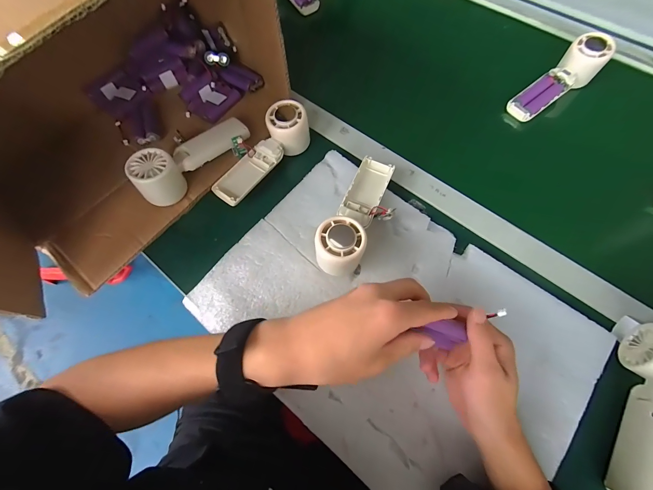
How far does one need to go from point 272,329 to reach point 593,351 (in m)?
0.34

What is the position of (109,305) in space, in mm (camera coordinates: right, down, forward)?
(-860, 239, 1147)

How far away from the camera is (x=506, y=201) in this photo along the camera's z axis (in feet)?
2.50

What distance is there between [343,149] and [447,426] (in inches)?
14.61

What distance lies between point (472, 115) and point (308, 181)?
1.995ft

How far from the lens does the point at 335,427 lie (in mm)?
292

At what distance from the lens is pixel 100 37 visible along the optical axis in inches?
18.74

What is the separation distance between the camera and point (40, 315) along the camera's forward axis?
0.34m

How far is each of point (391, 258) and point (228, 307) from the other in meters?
0.21

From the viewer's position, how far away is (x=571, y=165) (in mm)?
632

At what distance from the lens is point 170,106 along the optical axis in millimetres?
475

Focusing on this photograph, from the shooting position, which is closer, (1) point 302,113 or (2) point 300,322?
(2) point 300,322

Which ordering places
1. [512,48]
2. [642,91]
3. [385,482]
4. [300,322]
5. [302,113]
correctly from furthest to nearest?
[512,48] > [642,91] > [302,113] > [385,482] > [300,322]

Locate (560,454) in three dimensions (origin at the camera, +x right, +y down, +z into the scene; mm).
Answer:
(220, 198, 273)

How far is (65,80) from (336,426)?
627mm

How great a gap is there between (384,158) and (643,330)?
353 mm

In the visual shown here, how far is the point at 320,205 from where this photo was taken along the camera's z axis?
1.281 ft

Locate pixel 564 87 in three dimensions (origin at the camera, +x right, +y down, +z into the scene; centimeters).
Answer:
(36.3, -23.9, 44.2)

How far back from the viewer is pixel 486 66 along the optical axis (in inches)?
27.89

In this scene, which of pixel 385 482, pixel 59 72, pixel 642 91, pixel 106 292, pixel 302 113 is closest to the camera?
pixel 385 482

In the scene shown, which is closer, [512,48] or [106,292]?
[512,48]

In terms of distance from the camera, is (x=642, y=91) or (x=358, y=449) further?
(x=642, y=91)

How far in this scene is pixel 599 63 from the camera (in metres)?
0.43
